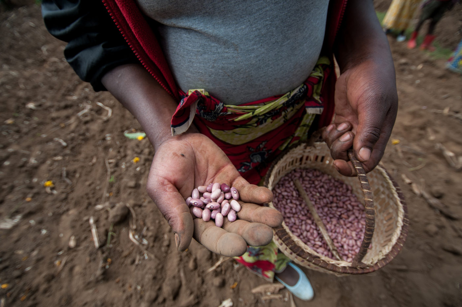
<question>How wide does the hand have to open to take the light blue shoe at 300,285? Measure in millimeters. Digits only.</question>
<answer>73</answer>
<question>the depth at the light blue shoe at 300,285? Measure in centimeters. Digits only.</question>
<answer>101</answer>
